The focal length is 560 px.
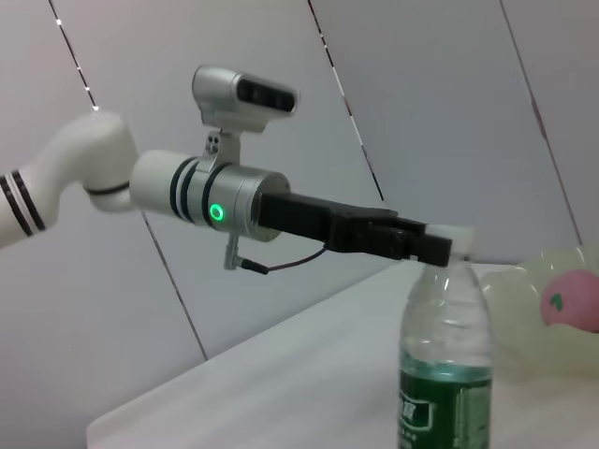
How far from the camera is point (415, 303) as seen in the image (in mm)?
387

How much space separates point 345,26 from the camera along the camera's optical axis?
3.068 feet

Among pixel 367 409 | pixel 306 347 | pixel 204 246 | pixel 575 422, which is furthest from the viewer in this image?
pixel 204 246

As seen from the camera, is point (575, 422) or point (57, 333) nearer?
point (575, 422)

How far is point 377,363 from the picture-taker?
0.661 metres

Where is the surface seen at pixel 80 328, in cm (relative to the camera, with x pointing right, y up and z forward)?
(-35.4, -16.2, 90.0)

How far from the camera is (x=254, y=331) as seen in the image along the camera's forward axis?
98.9 centimetres

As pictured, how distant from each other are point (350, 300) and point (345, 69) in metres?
0.399

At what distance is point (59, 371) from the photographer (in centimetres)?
88.8

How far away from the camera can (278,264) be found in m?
1.006

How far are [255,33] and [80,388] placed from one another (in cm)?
64.8

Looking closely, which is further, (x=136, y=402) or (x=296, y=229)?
(x=136, y=402)

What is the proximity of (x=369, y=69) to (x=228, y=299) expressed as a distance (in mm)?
452

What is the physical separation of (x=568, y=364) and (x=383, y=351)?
0.258m

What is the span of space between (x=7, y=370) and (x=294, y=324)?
1.456 feet

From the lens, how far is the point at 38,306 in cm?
88.0

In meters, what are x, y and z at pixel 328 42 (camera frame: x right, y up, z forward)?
(0.039, 0.323, 1.000)

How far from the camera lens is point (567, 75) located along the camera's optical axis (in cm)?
61.2

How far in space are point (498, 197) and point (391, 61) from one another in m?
0.265

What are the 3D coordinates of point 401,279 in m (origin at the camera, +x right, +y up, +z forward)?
(0.163, -0.091, 0.965)

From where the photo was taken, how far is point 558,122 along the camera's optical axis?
646 mm

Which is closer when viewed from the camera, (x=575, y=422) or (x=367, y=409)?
(x=575, y=422)

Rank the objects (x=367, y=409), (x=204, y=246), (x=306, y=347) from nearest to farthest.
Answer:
(x=367, y=409)
(x=306, y=347)
(x=204, y=246)
